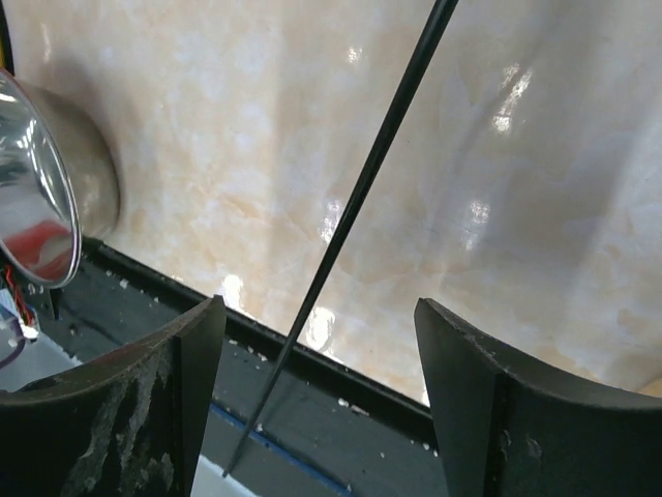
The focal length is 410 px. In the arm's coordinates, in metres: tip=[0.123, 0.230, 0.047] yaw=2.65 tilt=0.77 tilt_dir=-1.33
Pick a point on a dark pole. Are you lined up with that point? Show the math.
Dark pole: at (368, 176)
Where the gripper would land, going straight down: (368, 274)
Gap right in the image ≈ -0.001 m
Gap up in the image ≈ 0.044 m
Image right, in the arm's axes = (cos(yaw), sin(yaw)) = (cos(2.65), sin(2.65)) = (-0.882, 0.472)
Image up, in the arm's axes = (-sin(yaw), cos(yaw)) = (-0.472, -0.882)
Move = gap right × image right + gap up × image up = -0.001 × (-0.882, 0.472) + 0.044 × (-0.472, -0.882) = (-0.020, -0.039) m
New position = tip + move = (0.123, 0.230) + (-0.020, -0.039) = (0.103, 0.191) m
Length of the move = √((-0.020)² + (-0.039)²) = 0.044 m
Lined up (within 0.02 m)? 0.044 ≥ 0.02, so no
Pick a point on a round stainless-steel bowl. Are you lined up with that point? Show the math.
Round stainless-steel bowl: at (44, 185)
Where the gripper would land, going straight down: (368, 274)
Gap right in the image ≈ -0.267 m
Gap up in the image ≈ 0.014 m
Image right, in the arm's axes = (cos(yaw), sin(yaw)) = (cos(2.65), sin(2.65)) = (-0.882, 0.472)
Image up, in the arm's axes = (-sin(yaw), cos(yaw)) = (-0.472, -0.882)
Move = gap right × image right + gap up × image up = -0.267 × (-0.882, 0.472) + 0.014 × (-0.472, -0.882) = (0.229, -0.138) m
New position = tip + move = (0.123, 0.230) + (0.229, -0.138) = (0.352, 0.092) m
Length of the move = √(0.229² + (-0.138)²) = 0.267 m
Lined up (within 0.02 m)? 0.267 ≥ 0.02, so no
